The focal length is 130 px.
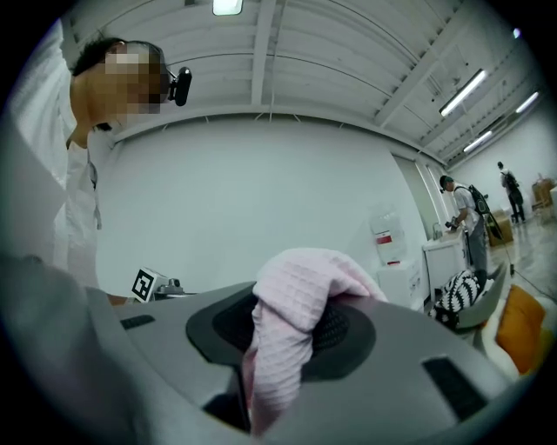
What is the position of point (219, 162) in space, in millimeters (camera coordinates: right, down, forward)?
(-560, -530, 1098)

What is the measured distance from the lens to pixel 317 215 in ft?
3.546

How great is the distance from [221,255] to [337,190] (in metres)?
1.155

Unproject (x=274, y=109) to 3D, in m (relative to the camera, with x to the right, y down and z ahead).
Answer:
(-0.066, -1.258, 1.240)

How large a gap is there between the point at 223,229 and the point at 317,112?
170.8 centimetres

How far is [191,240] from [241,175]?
0.671 m

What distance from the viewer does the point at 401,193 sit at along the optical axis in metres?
1.417

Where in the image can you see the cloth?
(291, 307)

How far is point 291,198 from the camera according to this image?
109.1 cm

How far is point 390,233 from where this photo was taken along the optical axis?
90.4 centimetres

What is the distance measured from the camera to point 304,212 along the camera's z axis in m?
1.069

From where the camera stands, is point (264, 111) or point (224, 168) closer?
point (224, 168)

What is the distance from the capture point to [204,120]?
1259mm

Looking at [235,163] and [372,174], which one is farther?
[372,174]

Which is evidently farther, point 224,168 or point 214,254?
point 224,168

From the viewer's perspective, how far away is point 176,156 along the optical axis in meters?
1.048

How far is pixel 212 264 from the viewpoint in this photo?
0.837 meters

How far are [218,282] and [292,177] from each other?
1.038m
